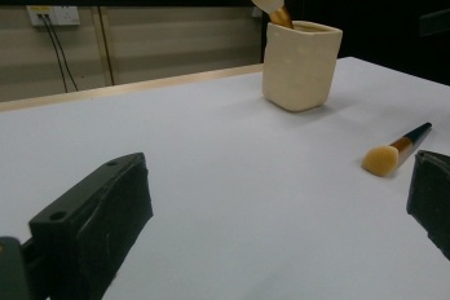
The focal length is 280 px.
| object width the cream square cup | 10 centimetres |
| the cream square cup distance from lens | 36 centimetres |
